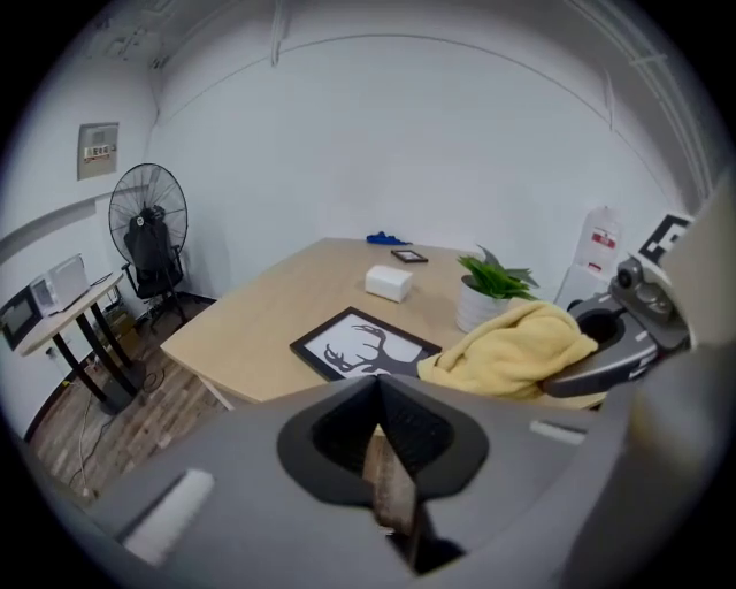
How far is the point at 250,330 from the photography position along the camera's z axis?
0.947 feet

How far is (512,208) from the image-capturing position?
2.587 feet

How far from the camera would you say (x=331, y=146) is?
2.665 ft

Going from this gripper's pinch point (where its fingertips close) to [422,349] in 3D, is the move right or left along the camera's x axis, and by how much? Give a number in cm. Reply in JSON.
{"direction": "right", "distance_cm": 7.9}

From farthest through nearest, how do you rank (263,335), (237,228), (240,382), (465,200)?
(237,228) > (465,200) > (263,335) > (240,382)

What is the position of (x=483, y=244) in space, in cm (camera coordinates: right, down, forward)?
(70.1, -30.0, 92.8)

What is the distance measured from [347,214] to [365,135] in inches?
18.72

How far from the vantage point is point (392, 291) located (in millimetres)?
400

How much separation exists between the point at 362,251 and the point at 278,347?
0.625 m

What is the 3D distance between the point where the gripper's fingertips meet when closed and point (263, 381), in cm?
19.4

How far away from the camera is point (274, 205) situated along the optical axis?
3.364 ft

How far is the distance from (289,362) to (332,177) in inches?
40.90

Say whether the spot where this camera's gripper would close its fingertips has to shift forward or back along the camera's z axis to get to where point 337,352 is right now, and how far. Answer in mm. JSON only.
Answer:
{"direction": "forward", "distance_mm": 147}

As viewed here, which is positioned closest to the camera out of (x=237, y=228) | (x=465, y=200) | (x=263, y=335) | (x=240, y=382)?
(x=240, y=382)

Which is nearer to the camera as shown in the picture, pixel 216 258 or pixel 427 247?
pixel 427 247

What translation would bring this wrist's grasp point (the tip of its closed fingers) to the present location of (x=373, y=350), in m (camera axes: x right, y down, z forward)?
(-0.002, 0.037, 0.155)

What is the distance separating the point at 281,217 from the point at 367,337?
115.0cm

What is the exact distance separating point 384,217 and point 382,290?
715 mm

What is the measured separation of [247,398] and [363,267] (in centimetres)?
51.2

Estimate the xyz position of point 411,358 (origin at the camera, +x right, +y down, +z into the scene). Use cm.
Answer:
(6.4, 10.1, 25.2)

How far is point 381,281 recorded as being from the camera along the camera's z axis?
1.330 ft

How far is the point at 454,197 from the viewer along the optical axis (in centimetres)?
84.3

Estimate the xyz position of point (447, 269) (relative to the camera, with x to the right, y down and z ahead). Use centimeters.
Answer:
(30.6, -9.1, 63.5)

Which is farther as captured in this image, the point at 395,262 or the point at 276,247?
the point at 276,247

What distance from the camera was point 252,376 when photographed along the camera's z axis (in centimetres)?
20.6

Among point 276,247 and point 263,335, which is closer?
point 263,335

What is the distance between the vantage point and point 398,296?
399 millimetres
